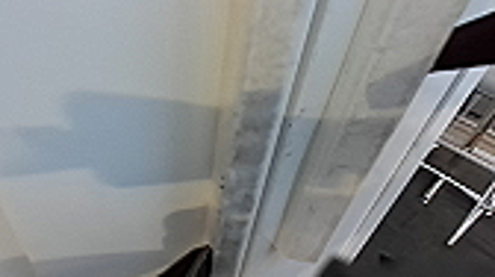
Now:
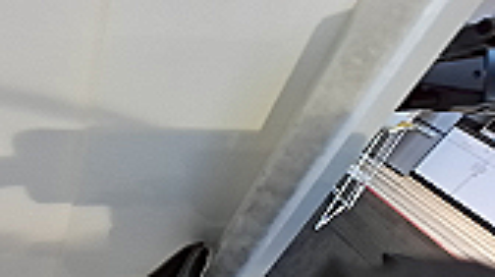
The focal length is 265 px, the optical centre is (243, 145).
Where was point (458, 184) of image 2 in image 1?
out of view
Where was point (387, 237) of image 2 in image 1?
out of view
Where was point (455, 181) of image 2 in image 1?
out of view
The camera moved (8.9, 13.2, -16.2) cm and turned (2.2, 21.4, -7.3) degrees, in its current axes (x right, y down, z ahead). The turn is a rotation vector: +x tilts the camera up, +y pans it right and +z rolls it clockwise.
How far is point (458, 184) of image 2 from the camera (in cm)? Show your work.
Same point in image 1: out of view, so can't triangulate
Estimated depth ≈ 311.5 cm
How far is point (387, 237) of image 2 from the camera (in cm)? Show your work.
Same point in image 1: out of view, so can't triangulate
Estimated depth ≈ 204.7 cm
